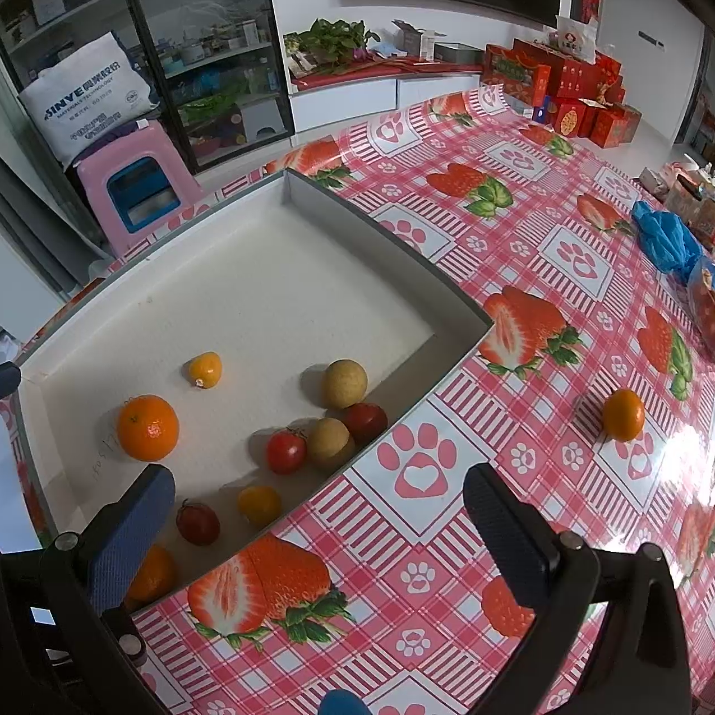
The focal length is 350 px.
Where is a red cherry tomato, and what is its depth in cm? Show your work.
Location: (286, 450)
Edge pixels: (266, 452), (307, 452)
Apparent size = 307 - 266 = 41 px
Actual size ≈ 2.2 cm
Depth = focal length * actual size / apparent size = 350 * 2.2 / 41 = 18.8 cm
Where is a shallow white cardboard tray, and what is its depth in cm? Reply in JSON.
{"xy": [383, 230], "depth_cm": 21.9}
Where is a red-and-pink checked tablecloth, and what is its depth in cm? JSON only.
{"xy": [523, 446], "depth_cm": 18.1}
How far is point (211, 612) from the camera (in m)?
0.157
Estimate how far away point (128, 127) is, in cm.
67.7
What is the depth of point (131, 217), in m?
1.135
